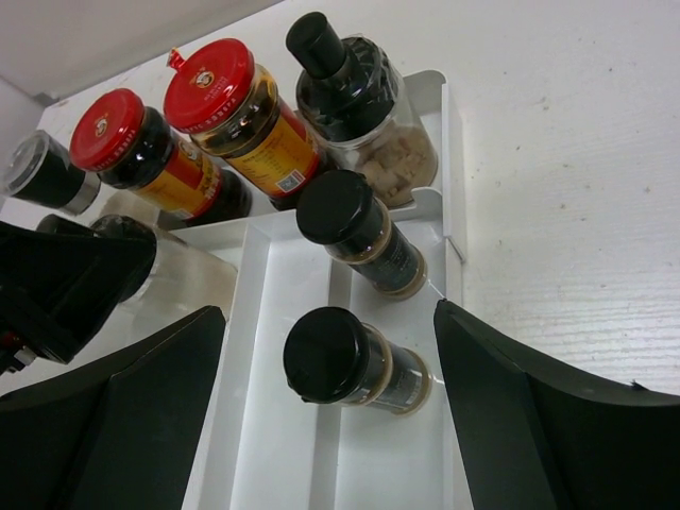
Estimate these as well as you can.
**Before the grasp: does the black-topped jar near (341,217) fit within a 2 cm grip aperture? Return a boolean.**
false

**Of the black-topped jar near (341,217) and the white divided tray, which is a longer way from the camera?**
The white divided tray is deeper.

